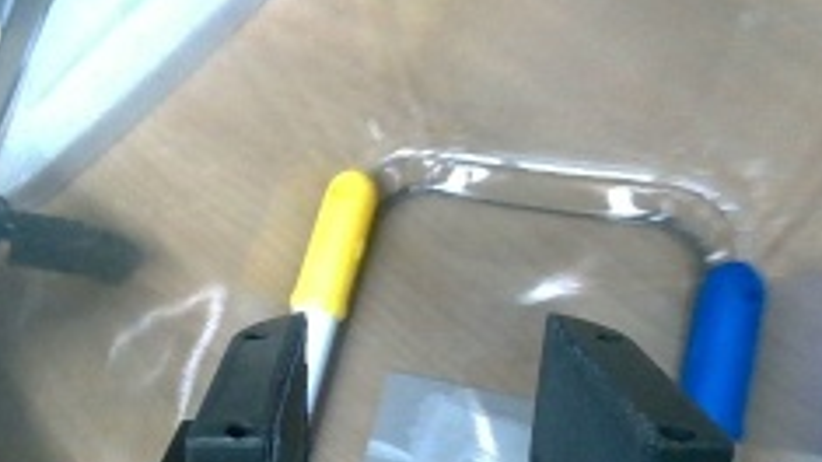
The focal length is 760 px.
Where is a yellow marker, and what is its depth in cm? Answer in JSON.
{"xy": [348, 211], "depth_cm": 23.3}
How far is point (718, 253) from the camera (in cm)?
21.6
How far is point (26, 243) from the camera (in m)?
0.25
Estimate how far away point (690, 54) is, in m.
0.23
